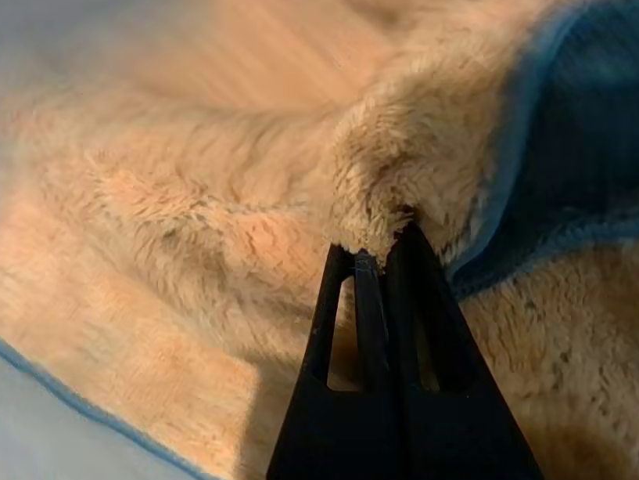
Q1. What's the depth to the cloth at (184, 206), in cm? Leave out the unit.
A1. 13.4

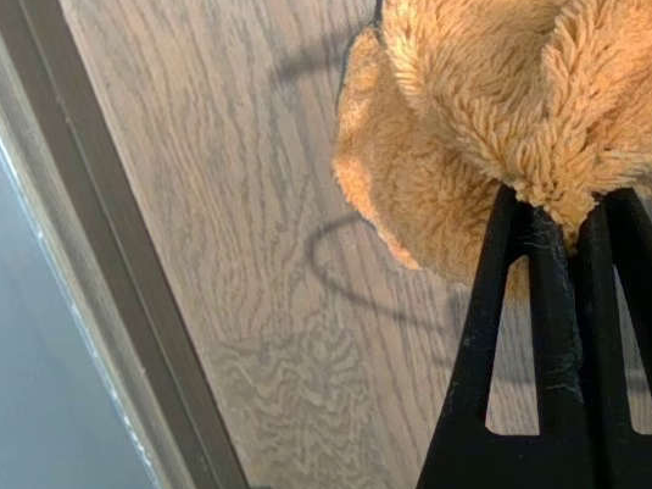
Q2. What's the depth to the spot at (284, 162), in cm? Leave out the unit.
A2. 51.6

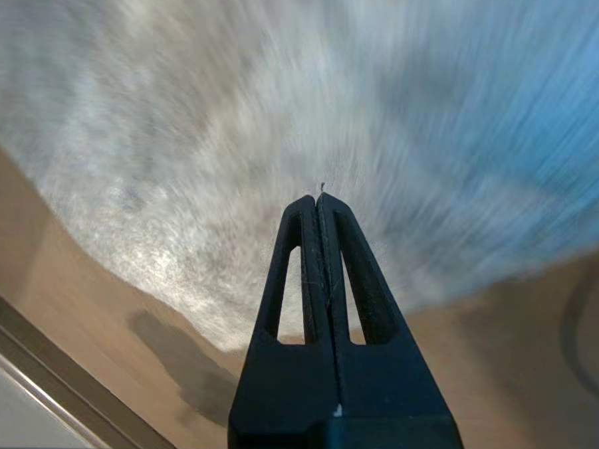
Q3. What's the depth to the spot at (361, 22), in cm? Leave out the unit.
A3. 14.1

